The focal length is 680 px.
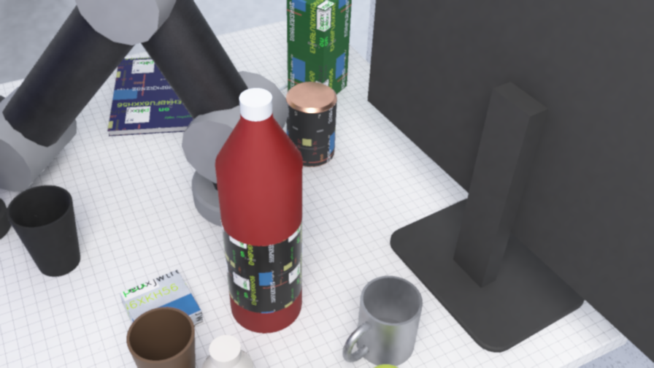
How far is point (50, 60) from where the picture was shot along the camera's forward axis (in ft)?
2.760

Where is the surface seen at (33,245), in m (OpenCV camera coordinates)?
(-0.350, 0.074, 0.816)

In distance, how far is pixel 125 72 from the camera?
3.896ft

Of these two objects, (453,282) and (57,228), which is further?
(453,282)

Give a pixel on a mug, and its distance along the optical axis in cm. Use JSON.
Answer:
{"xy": [382, 336], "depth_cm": 74.5}

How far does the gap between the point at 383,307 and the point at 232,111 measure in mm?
302

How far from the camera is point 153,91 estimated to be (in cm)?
114.8

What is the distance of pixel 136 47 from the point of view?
8.202 feet

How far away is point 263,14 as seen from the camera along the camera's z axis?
2.704m

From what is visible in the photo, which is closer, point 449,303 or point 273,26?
point 449,303

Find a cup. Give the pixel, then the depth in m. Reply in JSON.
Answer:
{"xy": [51, 239], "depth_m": 0.812}

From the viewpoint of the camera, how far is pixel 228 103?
33.16 inches

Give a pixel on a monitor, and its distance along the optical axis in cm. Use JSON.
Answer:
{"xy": [531, 158], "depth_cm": 72.8}

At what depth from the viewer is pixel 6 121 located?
0.911 meters

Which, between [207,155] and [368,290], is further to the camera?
[207,155]

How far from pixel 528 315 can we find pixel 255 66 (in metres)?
0.662

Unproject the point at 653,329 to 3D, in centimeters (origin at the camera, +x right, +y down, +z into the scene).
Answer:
(32.0, 14.3, 66.8)

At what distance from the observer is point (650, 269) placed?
25.41 inches

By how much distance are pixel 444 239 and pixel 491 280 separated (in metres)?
0.089

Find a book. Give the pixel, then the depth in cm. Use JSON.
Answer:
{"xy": [144, 101], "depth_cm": 112.7}

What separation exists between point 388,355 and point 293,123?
37.4 centimetres
